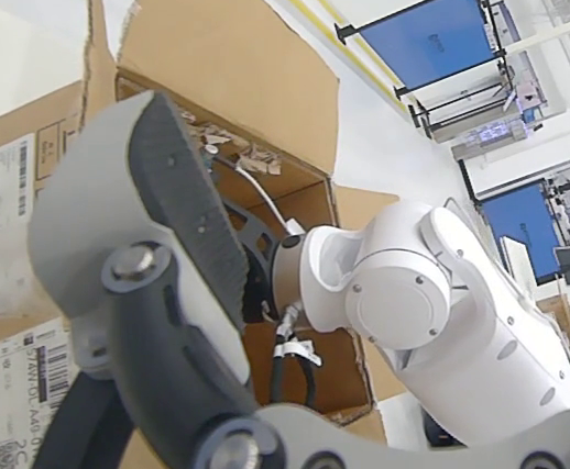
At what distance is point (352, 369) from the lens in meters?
0.544

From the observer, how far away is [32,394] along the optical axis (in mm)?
321

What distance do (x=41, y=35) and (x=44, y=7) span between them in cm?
106.8

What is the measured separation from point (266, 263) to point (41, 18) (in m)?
1.274

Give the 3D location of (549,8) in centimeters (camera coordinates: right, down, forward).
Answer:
(329.5, -282.9, 580.8)

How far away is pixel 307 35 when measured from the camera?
3247mm

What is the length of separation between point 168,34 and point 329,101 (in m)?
0.259

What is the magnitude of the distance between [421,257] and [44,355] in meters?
0.219

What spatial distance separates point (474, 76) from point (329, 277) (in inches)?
187.52

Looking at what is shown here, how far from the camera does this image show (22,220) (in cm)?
34.7

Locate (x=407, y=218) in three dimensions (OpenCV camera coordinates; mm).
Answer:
(90, -10, 397)

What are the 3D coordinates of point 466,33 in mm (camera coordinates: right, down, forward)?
(1367, -1545, 3764)

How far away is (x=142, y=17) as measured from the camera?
346mm

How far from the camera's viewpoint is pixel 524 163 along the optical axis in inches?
212.71

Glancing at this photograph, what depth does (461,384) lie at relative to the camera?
369mm

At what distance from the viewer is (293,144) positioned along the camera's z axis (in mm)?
519

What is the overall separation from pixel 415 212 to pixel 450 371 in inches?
4.51

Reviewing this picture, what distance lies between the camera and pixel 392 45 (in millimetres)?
3846
